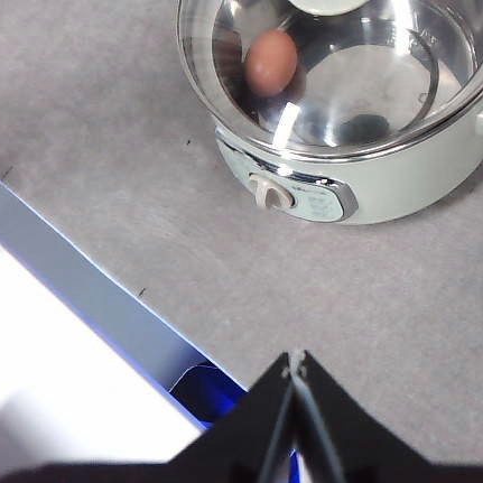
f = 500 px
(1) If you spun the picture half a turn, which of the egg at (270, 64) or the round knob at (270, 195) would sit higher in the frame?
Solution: the round knob
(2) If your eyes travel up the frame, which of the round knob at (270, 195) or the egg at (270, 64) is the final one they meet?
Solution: the egg
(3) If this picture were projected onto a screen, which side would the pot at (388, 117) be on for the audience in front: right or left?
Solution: right
